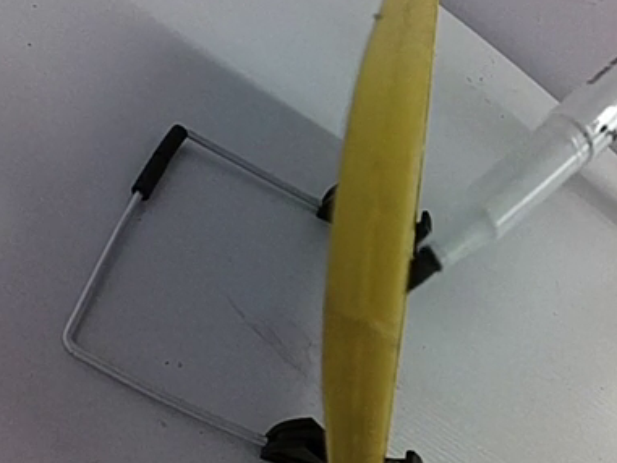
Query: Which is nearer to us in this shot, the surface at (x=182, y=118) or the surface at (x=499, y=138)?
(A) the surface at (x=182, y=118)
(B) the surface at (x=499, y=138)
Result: A
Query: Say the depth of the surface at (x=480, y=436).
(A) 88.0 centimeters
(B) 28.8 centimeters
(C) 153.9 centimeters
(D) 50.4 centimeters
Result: B
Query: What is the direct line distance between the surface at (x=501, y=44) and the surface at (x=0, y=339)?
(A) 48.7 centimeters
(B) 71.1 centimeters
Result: B
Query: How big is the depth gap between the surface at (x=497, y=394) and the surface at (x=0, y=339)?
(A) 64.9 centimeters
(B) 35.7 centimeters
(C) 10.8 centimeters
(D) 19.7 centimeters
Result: C
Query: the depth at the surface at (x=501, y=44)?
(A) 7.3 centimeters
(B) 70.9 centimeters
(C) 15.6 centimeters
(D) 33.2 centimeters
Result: B
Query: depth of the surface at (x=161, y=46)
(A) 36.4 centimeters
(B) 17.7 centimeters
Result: A
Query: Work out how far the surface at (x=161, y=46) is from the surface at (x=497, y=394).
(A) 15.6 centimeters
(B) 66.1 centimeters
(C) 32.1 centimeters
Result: C
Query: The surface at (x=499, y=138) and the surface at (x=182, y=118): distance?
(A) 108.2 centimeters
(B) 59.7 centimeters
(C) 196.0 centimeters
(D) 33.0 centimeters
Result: D
